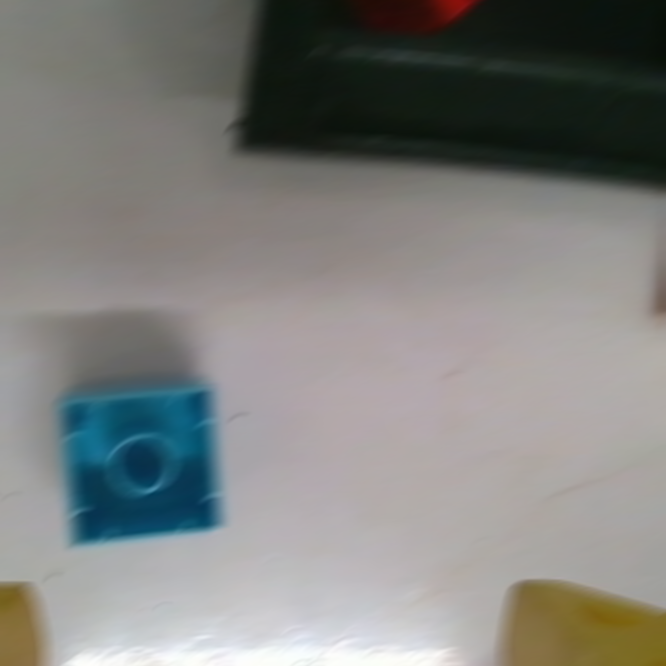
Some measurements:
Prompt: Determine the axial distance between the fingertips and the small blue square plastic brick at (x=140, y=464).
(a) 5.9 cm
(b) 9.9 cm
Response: (a)

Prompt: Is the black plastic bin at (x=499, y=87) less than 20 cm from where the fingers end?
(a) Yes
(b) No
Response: (a)

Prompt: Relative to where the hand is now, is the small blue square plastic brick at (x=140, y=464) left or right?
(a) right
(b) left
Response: (b)

